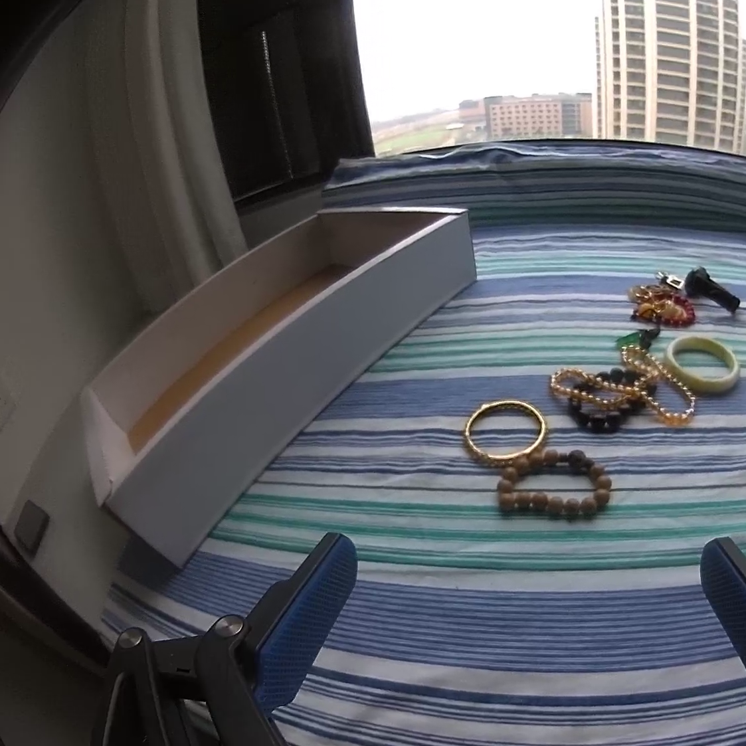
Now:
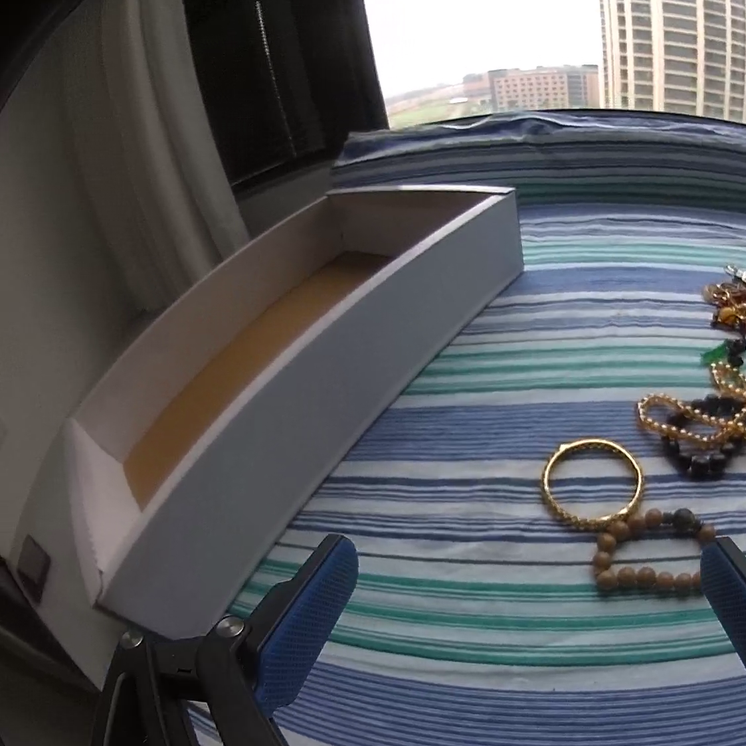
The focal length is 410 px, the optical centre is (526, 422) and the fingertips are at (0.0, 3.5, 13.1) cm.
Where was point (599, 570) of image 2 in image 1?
[501, 494]
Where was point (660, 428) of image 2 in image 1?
[565, 392]
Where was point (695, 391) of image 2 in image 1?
[604, 367]
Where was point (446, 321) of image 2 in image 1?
[406, 317]
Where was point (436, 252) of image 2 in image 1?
[398, 260]
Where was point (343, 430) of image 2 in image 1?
[315, 397]
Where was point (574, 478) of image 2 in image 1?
[492, 429]
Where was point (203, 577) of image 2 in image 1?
[193, 500]
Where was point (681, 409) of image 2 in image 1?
[585, 378]
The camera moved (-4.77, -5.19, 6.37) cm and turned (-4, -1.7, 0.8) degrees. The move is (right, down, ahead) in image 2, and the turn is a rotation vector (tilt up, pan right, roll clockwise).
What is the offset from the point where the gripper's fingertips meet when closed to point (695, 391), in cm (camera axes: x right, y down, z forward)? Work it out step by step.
In image 1: (604, 367)
Lens distortion: too large to triangulate
Estimated depth ≈ 29.3 cm
Right of the camera ≈ 12.8 cm
Down from the camera ≈ -2.4 cm
Offset = (right, down, depth) − fingertips = (12.8, -2.4, 29.3) − (0.0, 3.5, 13.1) = (12.8, -5.9, 16.2) cm
Is that point where the fingertips would close? no
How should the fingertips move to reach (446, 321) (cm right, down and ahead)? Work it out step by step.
In image 1: (406, 317)
Lens distortion: too large to triangulate
Estimated depth ≈ 33.7 cm
Right of the camera ≈ -6.8 cm
Down from the camera ≈ -8.6 cm
Offset = (right, down, depth) − fingertips = (-6.8, -8.6, 33.7) − (0.0, 3.5, 13.1) = (-6.8, -12.1, 20.6) cm
Is that point where the fingertips would close? no
